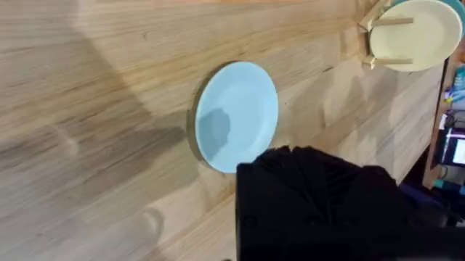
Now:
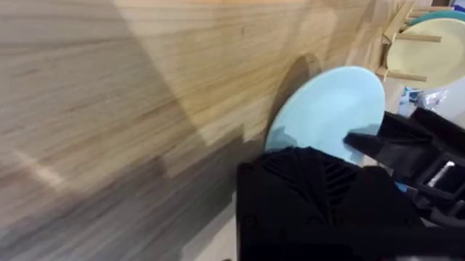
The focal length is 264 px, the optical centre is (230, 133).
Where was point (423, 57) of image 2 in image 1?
[405, 40]
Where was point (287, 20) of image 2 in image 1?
[195, 24]
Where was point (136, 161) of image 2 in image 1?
[65, 120]
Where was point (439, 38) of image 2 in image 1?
[411, 19]
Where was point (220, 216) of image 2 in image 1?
[159, 174]
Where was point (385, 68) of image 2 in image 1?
[372, 56]
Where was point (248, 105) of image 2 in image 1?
[166, 88]
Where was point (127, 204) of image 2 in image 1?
[62, 147]
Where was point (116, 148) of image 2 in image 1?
[47, 110]
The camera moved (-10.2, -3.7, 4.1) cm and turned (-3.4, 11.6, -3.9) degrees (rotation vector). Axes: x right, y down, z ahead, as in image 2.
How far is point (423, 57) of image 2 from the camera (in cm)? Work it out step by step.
In image 1: (405, 40)
Lens distortion: small
Without the rotation = (405, 40) rotated by (3.4, -11.6, 3.9) degrees = (345, 42)
Parallax in x = 345 - 423 = -78 px
Pixels from centre = 345 - 230 = 115 px
Depth = (focal length · move right - pixels from centre · move ahead) / parallax = (264 · (-10.2) - 115 · 4.1) / (-78) = (-2692.8 - 471.5) / (-78) = -3164.3 / (-78) = 40.6 cm
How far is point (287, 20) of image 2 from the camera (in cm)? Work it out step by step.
In image 1: (195, 24)
Lens distortion: small
Without the rotation = (195, 24) rotated by (3.4, -11.6, 3.9) degrees = (145, -5)
Parallax in x = 145 - 287 = -142 px
Pixels from centre = 145 - 230 = -85 px
Depth = (focal length · move right - pixels from centre · move ahead) / parallax = (264 · (-10.2) - (-85) · 4.1) / (-142) = (-2692.8 - (-348.5)) / (-142) = -2344.3 / (-142) = 16.5 cm
